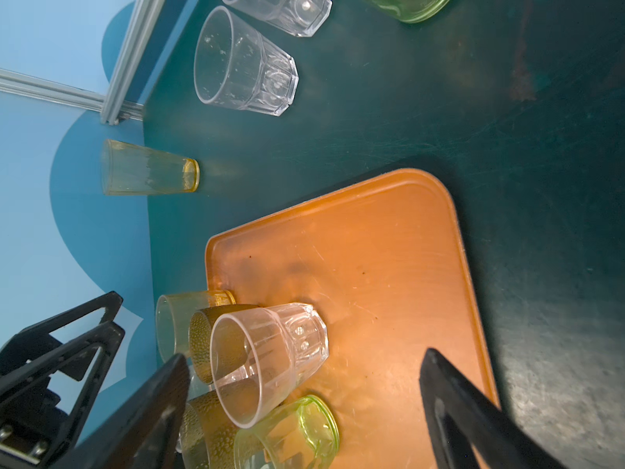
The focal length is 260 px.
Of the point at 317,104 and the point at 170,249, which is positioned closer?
the point at 317,104

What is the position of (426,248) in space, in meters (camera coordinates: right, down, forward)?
(0.085, 0.009, 0.205)

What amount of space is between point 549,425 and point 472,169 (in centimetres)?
14.8

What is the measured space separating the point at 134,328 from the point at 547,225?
828mm

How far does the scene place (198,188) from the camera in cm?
48.2

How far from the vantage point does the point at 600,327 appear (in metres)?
0.151

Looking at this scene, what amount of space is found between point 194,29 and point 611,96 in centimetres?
59.4

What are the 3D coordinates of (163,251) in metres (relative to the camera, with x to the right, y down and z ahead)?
(-0.366, 0.037, 0.628)

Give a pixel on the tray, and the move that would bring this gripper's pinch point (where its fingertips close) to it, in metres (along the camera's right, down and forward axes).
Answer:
(388,284), offset (0.069, -0.006, 0.129)

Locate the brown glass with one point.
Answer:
[205, 337]

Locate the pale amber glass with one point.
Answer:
[181,320]

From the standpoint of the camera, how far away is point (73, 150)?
24.73 inches

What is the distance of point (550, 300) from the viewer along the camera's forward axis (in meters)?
0.163

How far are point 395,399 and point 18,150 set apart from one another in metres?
0.871

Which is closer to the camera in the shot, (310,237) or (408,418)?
(408,418)

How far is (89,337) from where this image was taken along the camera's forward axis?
17.2 centimetres

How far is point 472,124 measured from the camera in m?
0.182

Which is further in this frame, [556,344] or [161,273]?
[161,273]

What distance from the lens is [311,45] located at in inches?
10.94

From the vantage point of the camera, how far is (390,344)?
229 mm
